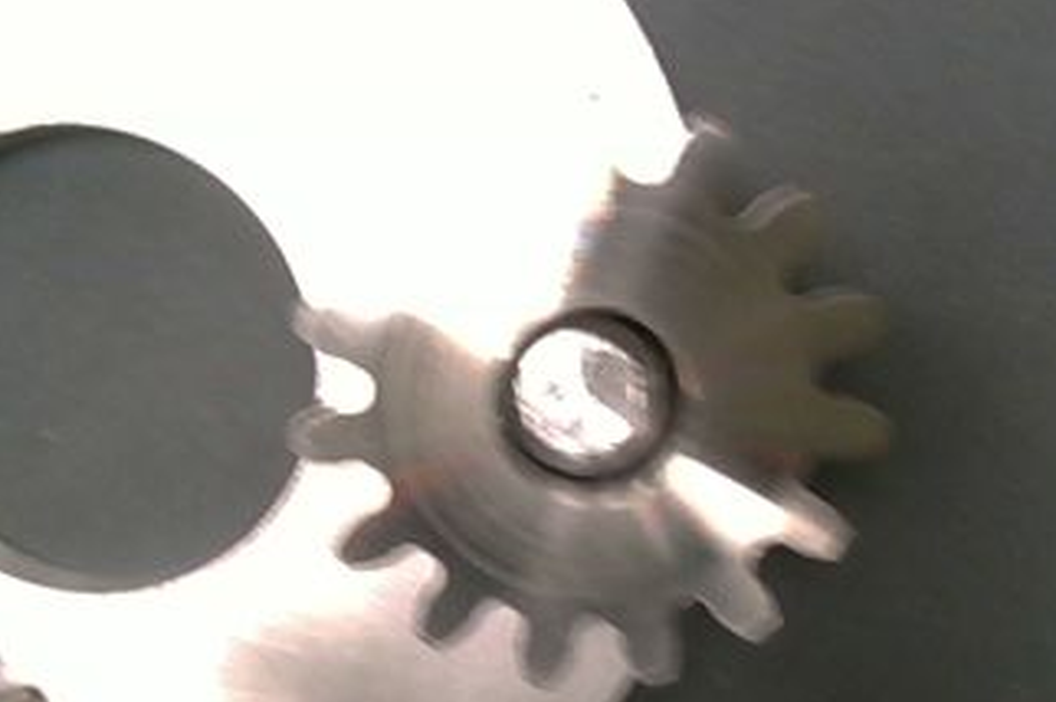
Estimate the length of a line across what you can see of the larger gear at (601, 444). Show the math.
Actual size ≈ 5.1 cm
Endpoints: (353, 560), (879, 315)
Size in pixels = √((879 - 353)² + (560 - 315)²) = 580 px
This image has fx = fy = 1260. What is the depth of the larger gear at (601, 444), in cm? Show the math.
Depth = focal length × actual size / size in pixels = 1260 × 5.1 / 580 = 11.1 cm
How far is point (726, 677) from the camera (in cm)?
15.1
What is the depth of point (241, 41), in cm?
12.9
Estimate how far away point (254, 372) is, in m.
0.14
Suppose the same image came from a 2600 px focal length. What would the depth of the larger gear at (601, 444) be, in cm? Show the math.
Depth = focal length × actual size / size in pixels = 2600 × 5.1 / 580 = 22.9 cm
